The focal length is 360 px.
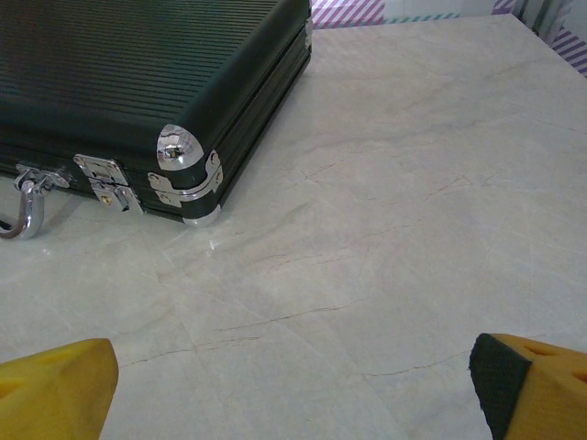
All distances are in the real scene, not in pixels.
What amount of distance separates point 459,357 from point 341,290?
0.197 feet

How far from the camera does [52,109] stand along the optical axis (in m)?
0.184

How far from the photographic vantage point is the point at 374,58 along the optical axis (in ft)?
1.092

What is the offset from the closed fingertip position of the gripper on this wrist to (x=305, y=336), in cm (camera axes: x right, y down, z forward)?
(0.6, 1.9, 7.5)

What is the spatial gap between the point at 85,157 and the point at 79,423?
13.6 centimetres

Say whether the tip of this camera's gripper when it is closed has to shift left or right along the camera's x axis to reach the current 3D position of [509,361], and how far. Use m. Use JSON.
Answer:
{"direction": "right", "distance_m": 0.047}

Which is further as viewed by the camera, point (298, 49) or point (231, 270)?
point (298, 49)

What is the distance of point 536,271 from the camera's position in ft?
0.598

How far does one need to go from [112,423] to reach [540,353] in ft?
0.512

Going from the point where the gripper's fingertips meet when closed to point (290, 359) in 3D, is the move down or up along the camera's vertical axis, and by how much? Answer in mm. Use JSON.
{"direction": "down", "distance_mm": 27}

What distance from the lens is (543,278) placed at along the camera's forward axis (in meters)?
0.180

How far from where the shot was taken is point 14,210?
22.9 centimetres

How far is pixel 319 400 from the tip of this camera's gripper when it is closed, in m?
0.070

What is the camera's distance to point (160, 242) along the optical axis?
20.7 cm

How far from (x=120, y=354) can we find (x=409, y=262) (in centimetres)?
14.9

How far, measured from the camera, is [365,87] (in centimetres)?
30.1

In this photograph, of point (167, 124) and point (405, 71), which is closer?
point (167, 124)

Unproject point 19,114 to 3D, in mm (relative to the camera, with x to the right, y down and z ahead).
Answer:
(-139, -55, 184)

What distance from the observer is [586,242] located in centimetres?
19.2

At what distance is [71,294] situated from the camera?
7.40 inches

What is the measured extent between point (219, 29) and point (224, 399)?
215 mm

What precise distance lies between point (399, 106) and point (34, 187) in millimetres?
252

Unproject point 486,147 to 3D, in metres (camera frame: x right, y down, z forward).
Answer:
(0.135, -0.051, 0.245)

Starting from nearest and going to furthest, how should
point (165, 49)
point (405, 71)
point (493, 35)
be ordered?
point (165, 49), point (405, 71), point (493, 35)

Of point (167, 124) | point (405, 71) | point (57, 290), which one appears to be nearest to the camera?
point (167, 124)

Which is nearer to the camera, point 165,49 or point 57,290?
point 57,290

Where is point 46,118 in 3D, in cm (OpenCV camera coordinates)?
(-12.2, -5.2, 18.0)
